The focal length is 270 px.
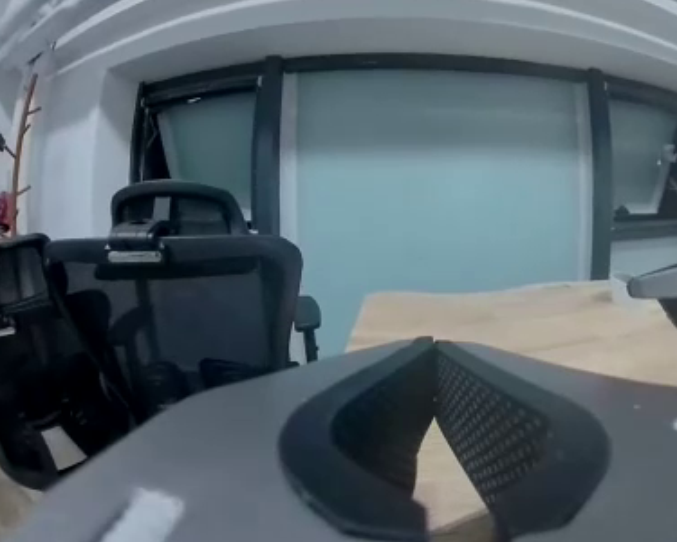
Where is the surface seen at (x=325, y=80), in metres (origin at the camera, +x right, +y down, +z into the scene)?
(-0.124, -0.960, 1.224)

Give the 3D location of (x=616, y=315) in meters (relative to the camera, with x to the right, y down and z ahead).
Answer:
(0.750, 0.178, 0.518)

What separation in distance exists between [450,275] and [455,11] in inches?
48.33

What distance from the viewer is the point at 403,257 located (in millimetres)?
1345

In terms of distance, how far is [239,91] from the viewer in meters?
1.313

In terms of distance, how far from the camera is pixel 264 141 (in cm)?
126.6

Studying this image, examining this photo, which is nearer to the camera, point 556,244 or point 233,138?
point 556,244

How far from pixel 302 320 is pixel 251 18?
4.018ft

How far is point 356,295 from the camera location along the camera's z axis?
4.783 ft

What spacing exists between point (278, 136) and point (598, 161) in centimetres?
168.7

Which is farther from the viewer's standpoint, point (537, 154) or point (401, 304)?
point (537, 154)

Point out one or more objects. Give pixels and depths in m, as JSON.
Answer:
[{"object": "table", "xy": [576, 318], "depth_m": 0.569}]

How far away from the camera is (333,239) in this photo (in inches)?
55.66

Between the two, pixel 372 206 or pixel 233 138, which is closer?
pixel 372 206

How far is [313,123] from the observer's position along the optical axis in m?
1.298

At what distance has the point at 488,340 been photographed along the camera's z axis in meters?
0.588

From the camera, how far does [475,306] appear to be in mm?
788

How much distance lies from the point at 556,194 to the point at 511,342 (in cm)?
104.6
